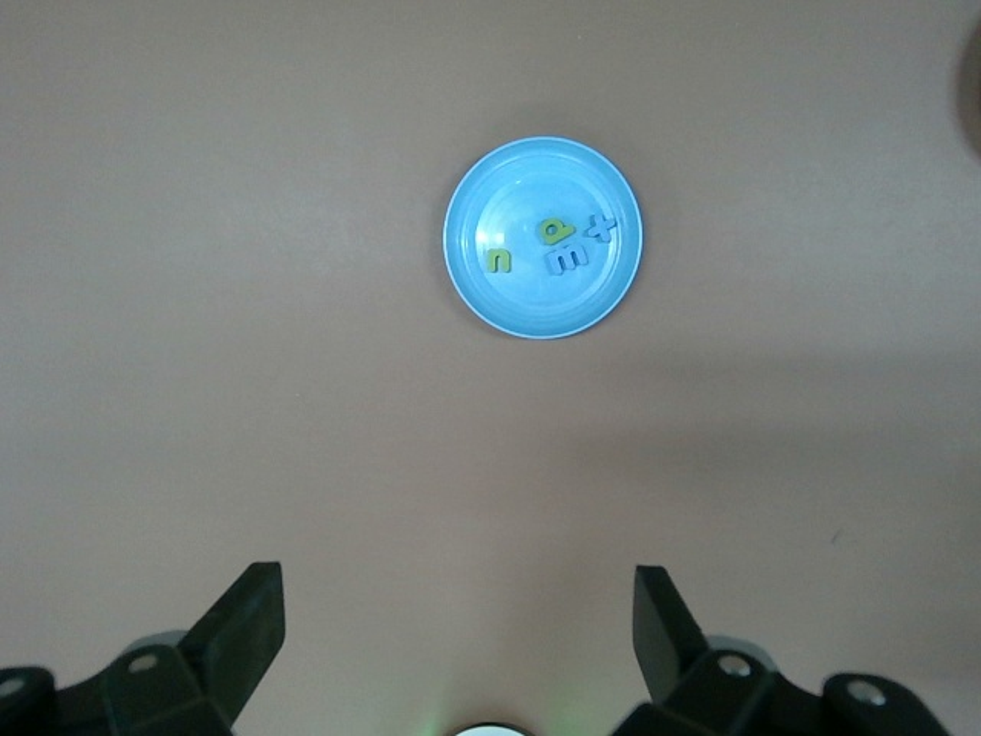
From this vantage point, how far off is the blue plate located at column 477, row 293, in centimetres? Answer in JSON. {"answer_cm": 61.1}
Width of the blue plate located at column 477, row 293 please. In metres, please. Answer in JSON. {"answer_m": 0.200}
